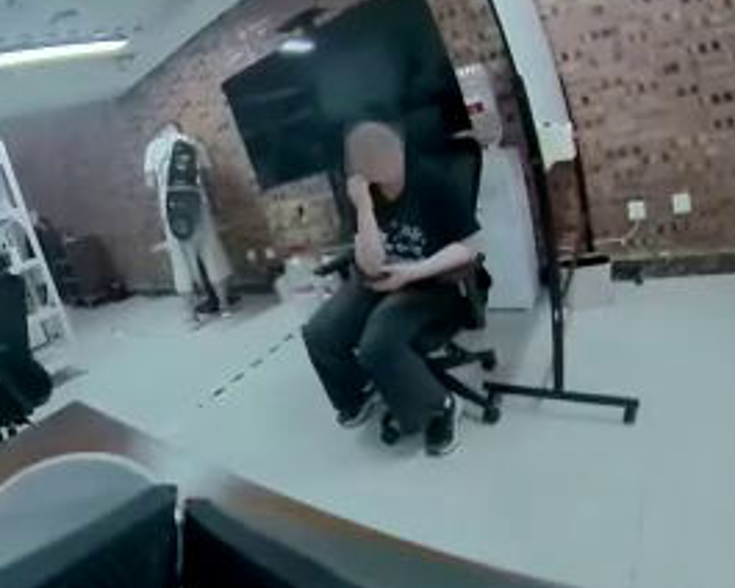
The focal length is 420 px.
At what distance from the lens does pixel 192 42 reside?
307.9 centimetres

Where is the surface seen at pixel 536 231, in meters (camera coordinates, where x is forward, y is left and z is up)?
(2.624, -1.007, 0.350)

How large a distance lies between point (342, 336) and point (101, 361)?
2434mm

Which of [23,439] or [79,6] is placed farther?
[79,6]

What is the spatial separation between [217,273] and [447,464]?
8.433 feet

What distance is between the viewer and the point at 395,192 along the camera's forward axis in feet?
4.81

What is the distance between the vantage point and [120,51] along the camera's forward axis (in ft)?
10.84

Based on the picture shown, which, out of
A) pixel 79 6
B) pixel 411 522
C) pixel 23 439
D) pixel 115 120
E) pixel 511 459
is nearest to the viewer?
pixel 23 439

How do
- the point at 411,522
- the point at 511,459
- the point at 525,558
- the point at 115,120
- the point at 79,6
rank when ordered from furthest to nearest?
the point at 115,120, the point at 79,6, the point at 511,459, the point at 411,522, the point at 525,558

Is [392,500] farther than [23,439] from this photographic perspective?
Yes

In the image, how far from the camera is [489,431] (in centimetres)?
162.5

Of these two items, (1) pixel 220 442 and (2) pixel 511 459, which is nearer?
(2) pixel 511 459

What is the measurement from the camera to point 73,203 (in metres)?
4.84

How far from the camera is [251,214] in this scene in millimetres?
3537

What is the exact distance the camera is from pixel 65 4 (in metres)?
2.18

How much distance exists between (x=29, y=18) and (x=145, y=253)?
9.616 feet

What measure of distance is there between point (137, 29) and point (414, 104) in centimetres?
317.3

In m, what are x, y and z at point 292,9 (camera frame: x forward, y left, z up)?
(2.664, 0.378, 2.023)

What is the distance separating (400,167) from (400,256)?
0.30 meters

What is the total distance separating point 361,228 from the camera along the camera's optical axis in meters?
1.41

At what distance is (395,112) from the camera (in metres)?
1.93

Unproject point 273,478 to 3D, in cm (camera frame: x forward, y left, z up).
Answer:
(153.8, 31.8, -71.1)

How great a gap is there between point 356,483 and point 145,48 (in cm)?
405.6
